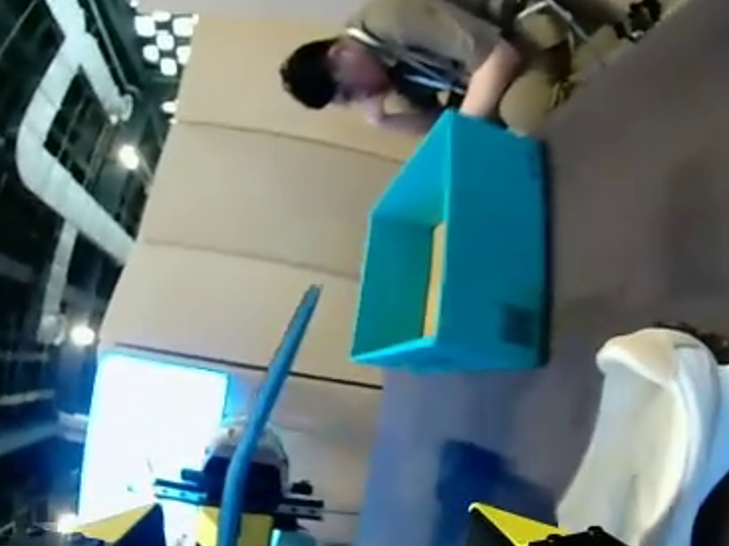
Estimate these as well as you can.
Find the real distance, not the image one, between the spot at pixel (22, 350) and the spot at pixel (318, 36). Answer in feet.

around 17.4 ft

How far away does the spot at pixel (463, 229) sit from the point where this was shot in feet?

around 1.5 ft

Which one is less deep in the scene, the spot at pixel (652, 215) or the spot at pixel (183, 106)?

the spot at pixel (652, 215)

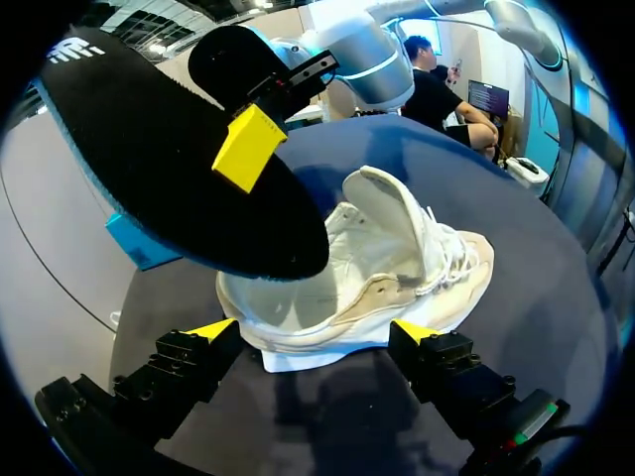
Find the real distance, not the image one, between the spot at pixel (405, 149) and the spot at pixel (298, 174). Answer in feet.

around 1.0 ft

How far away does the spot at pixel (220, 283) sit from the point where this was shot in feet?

around 0.4 ft

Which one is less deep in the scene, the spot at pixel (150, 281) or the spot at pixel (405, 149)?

the spot at pixel (150, 281)

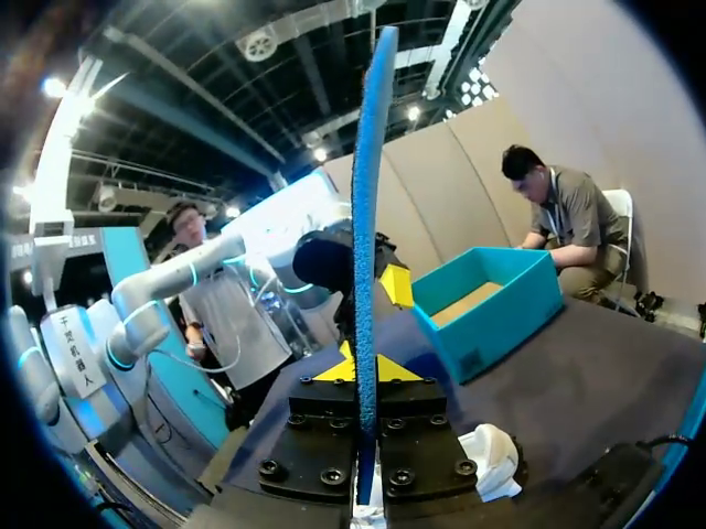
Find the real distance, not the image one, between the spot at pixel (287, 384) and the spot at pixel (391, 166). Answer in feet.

around 6.7 ft

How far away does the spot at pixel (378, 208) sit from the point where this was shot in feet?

around 6.8 ft

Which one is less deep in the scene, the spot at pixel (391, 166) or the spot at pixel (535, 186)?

the spot at pixel (535, 186)

